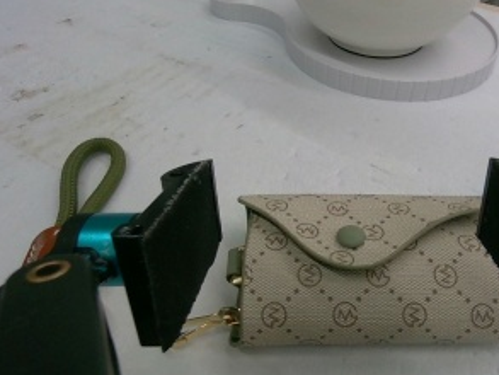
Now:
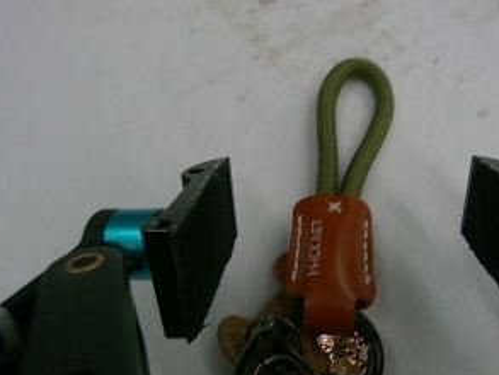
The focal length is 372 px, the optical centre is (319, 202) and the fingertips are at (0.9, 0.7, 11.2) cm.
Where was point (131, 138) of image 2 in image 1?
out of view
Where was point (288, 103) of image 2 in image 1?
[46, 180]
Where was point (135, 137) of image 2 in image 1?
out of view
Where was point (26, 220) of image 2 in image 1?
out of view
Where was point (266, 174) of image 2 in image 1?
[22, 232]
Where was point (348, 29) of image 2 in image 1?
[100, 122]
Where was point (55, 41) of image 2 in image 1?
out of view
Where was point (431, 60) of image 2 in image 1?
[162, 129]
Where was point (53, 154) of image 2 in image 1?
out of view
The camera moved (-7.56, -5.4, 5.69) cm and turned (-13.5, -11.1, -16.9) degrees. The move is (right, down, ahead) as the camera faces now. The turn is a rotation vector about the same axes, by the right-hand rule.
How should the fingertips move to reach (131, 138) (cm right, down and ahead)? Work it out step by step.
Match in image 1: out of view, so can't triangulate
Estimated depth ≈ 13.4 cm
Right of the camera = (x − centre x) × depth ÷ focal length = (131 − 319) × 13.4 ÷ 372 = -6.8 cm
Down from the camera = (y − centre y) × depth ÷ focal length = (138 − 202) × 13.4 ÷ 372 = -2.3 cm
Offset = (right, down, depth) − fingertips = (-6.8, -2.3, 13.4) − (0.9, 0.7, 11.2) = (-7.7, -3.0, 2.2) cm
Would the fingertips close on that exact spot? no
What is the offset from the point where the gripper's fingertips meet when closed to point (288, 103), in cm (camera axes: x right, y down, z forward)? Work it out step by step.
Match in image 1: (46, 180)
Lens distortion: small
With the camera's turn undone = (46, 180) rotated by (13.5, 11.1, 16.9) degrees = (159, 32)
Shift in x = 159 − 288 = -129 px
Pixels from centre = 159 − 319 = -160 px
Depth = (focal length × move right − pixels from centre × move ahead) ÷ shift = (372 × (-7.56) − (-160) × 5.69) ÷ (-129) = (-2812.32 − (-910.4)) ÷ (-129) = -1901.92 ÷ (-129) = 14.7 cm
Right of the camera = (x − centre x) × depth ÷ focal length = (288 − 319) × 14.7 ÷ 372 = -1.2 cm
Down from the camera = (y − centre y) × depth ÷ focal length = (103 − 202) × 14.7 ÷ 372 = -3.9 cm
Offset = (right, down, depth) − fingertips = (-1.2, -3.9, 14.7) − (0.9, 0.7, 11.2) = (-2.1, -4.6, 3.5) cm
Would the fingertips close on that exact spot? no
